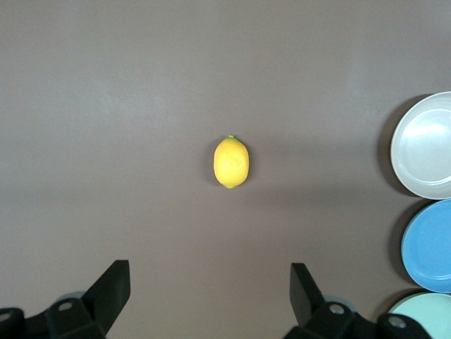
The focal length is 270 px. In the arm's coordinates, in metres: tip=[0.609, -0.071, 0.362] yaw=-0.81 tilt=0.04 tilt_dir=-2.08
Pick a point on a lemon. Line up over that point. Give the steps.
Lemon: at (230, 162)
Going straight down, the gripper lands at: (219, 184)
Offset right in the picture: about 0.020 m
Offset up in the picture: about 0.039 m
Picture right, in the arm's axes = (cos(yaw), sin(yaw)) = (cos(-0.81), sin(-0.81)) = (0.689, -0.724)
Picture up, in the arm's axes = (-sin(yaw), cos(yaw)) = (0.724, 0.689)
Move = offset right * picture right + offset up * picture up = 0.020 * (0.689, -0.724) + 0.039 * (0.724, 0.689) = (0.042, 0.012) m
Goal = tip + move = (0.609, -0.071) + (0.042, 0.012) = (0.651, -0.059) m
Distance to move = sqrt(0.042^2 + 0.012^2) = 0.044 m
Lined up to begin with (within 0.02 m)? 0.044 >= 0.02, so no
